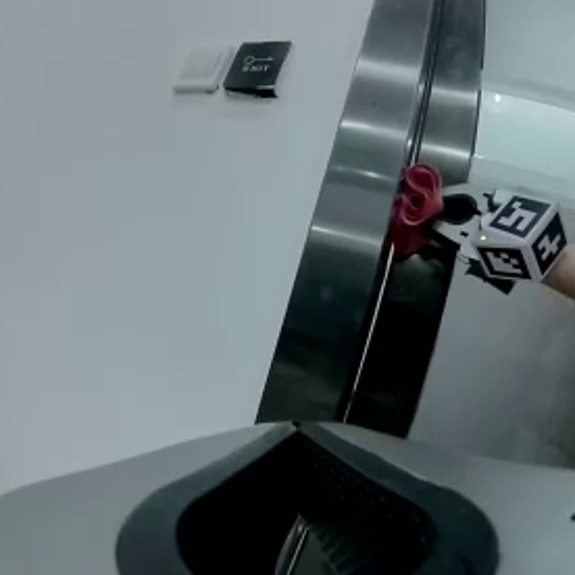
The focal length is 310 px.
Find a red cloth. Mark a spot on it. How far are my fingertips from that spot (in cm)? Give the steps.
Where the fingertips would meet: pixel (321, 399), depth: about 11.0 cm
Red cloth: pixel (417, 211), depth: about 38.6 cm
Forward = object depth - fingertip depth = 38.6 - 11.0 = 27.6 cm
Right of the fingertips: about 14.2 cm
Down from the fingertips: about -10.8 cm
Total distance = sqrt(forward^2 + right^2 + down^2) = sqrt(27.6^2 + 14.2^2 + (-10.8)^2) = 32.9 cm
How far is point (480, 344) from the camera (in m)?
0.43
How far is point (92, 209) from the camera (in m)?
0.45
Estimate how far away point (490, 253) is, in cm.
30.5
